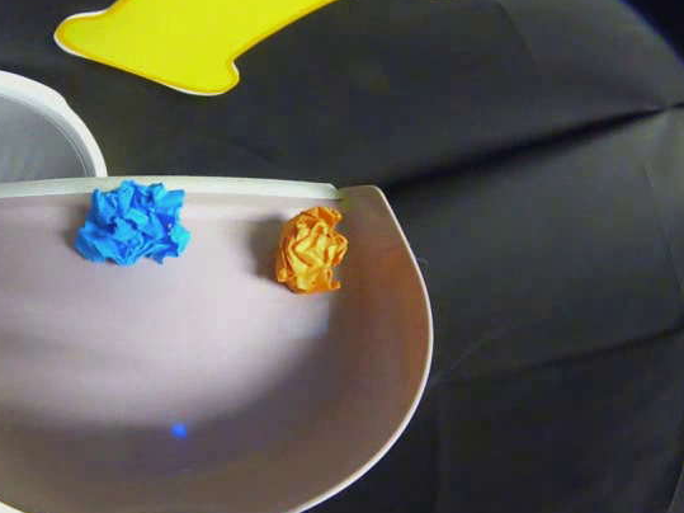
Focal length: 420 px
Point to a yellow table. not in this picture
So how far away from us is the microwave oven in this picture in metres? no microwave oven in this image
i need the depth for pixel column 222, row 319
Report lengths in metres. approx. 0.163 metres
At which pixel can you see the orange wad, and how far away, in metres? column 312, row 249, 0.179 metres
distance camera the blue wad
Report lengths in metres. approx. 0.147 metres
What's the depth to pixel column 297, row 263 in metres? approx. 0.177 metres
